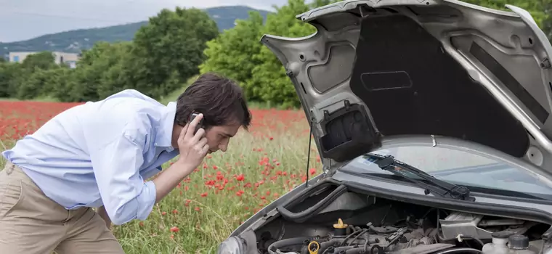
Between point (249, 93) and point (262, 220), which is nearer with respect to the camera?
point (262, 220)

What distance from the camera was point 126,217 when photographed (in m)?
2.39

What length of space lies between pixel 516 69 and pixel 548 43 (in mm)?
238

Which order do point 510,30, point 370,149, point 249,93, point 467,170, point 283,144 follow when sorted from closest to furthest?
point 510,30
point 467,170
point 370,149
point 283,144
point 249,93

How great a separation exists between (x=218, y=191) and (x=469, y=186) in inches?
126

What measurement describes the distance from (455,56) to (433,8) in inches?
11.7

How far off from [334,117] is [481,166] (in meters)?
0.98

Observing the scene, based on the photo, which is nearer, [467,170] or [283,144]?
[467,170]

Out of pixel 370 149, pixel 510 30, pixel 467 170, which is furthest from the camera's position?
pixel 370 149

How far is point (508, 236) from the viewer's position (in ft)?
8.14

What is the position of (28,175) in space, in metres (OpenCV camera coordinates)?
(-1.21, 0.24, 2.72)

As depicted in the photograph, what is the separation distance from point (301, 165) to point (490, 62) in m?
4.29

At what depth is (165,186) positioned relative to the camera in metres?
2.55

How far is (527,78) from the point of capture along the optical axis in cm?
242

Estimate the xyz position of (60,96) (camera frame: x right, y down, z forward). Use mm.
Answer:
(-8296, -1189, 21484)

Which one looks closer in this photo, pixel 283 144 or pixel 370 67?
pixel 370 67

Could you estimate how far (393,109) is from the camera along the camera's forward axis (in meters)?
3.27

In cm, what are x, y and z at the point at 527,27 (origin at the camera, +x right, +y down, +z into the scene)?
(102, -40, 225)

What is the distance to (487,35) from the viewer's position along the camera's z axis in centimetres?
249

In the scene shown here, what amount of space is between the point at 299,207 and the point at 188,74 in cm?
3581

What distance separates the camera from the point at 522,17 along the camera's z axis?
2.21m

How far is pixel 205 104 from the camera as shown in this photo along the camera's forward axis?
261 centimetres

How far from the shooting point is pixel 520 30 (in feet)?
7.57
